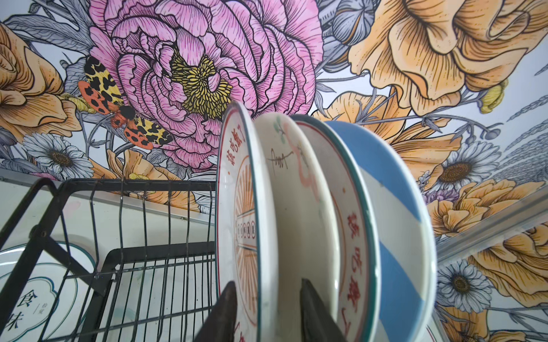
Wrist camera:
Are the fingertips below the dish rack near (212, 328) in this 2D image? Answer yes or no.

no

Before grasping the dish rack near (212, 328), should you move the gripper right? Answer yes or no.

no

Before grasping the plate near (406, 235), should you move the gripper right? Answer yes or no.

yes

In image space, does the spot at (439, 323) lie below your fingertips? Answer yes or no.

yes

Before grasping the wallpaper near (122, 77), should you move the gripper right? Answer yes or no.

no

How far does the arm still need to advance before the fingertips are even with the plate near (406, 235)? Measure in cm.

1.8cm

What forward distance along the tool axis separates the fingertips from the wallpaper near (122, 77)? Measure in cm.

28.2cm

